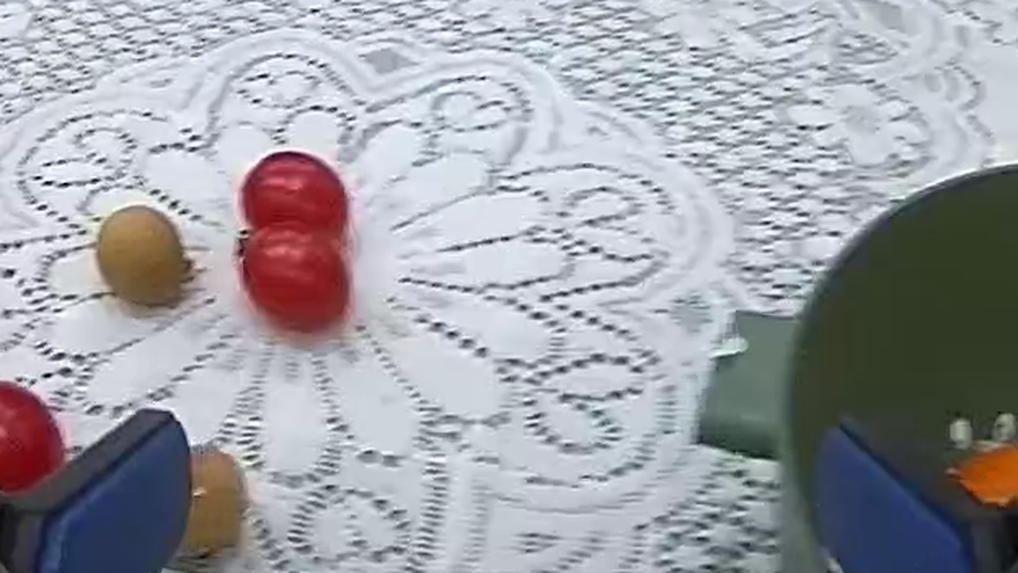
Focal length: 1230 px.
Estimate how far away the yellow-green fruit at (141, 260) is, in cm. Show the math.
Physical size ≈ 2.9 cm
Endpoints: (117, 211), (164, 305)
Apparent size = √((164 - 117)² + (305 - 211)²) = 105 px
Depth = focal length · physical size / apparent size = 1230 · 2.9 / 105 = 34.0 cm
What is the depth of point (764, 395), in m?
0.21
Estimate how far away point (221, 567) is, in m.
0.27
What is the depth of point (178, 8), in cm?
46.5
